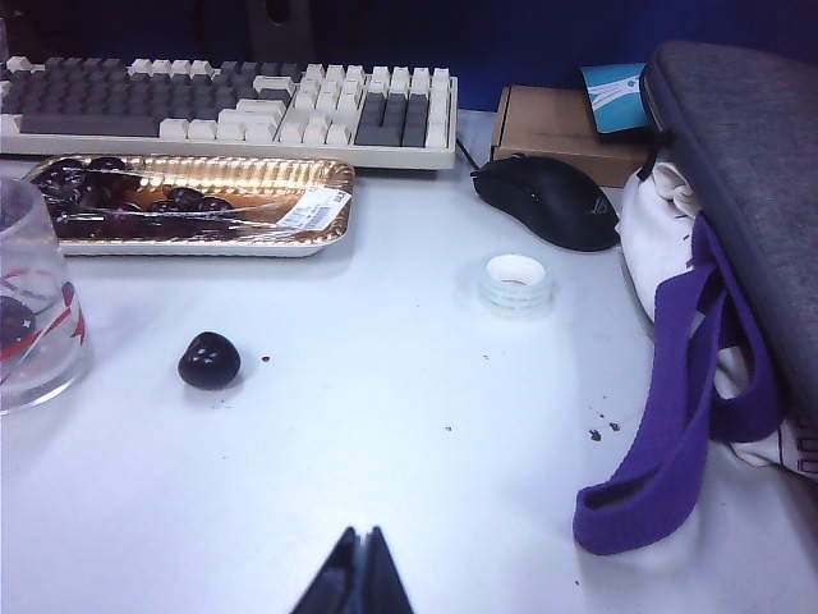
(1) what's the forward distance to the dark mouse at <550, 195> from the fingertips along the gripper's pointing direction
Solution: 33.4 centimeters from the fingertips.
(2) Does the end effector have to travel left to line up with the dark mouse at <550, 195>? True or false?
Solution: False
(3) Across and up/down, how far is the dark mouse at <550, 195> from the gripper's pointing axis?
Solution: Move the gripper 9.7 centimeters right and 6.8 centimeters down.
